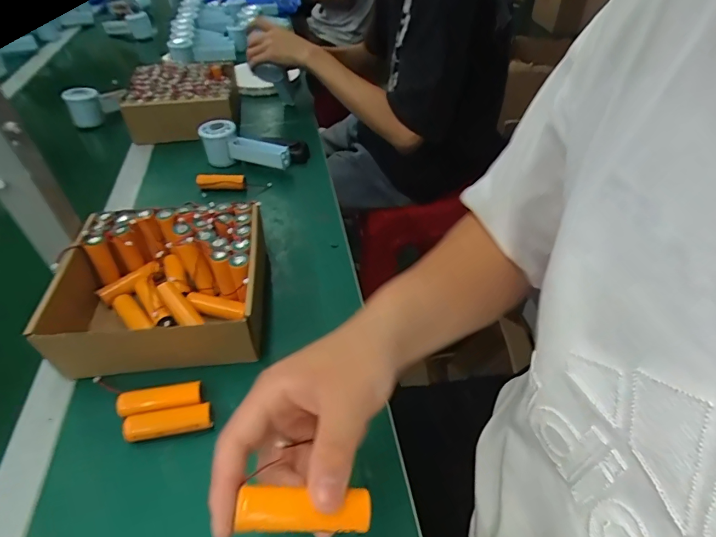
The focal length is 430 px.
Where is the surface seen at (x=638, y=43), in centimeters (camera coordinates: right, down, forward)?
(15.5, -12.4, 23.6)

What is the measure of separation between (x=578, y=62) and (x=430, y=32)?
0.44 m

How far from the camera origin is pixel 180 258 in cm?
51.3

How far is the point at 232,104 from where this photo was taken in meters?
0.81

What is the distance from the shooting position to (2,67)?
1.03 metres

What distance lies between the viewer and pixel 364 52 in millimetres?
1054

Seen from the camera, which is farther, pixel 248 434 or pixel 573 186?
pixel 573 186

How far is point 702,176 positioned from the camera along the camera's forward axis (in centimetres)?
20.3

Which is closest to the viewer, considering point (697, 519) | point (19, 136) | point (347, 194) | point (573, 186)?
point (697, 519)

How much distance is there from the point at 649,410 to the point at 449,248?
210mm

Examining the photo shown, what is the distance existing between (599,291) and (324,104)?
1.01m

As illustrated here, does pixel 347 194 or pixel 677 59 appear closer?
pixel 677 59

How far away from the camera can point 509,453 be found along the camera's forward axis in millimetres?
385

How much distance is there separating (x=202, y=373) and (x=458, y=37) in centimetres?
61.4

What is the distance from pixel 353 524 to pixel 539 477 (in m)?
0.19

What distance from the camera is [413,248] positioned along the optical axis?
0.98 m

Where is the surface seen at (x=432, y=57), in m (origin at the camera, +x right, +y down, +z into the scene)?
(0.116, -0.328, 0.663)

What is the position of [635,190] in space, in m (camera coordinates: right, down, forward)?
(0.152, -0.042, 0.234)

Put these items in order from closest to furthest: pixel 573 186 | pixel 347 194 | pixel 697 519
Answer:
pixel 697 519 → pixel 573 186 → pixel 347 194

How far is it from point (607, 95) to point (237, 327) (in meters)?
0.33

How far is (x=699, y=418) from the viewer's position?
20.4 centimetres

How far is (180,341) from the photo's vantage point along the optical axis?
39.6cm

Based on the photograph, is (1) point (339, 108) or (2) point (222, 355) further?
(1) point (339, 108)
